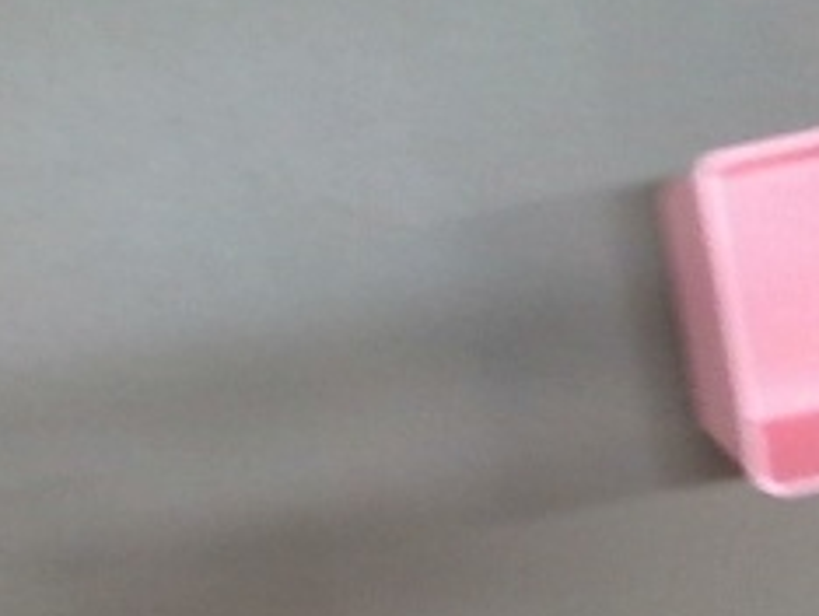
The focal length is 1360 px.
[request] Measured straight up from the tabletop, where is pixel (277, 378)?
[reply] Its height is 0.0 centimetres.
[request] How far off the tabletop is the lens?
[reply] It's 48.8 centimetres up.
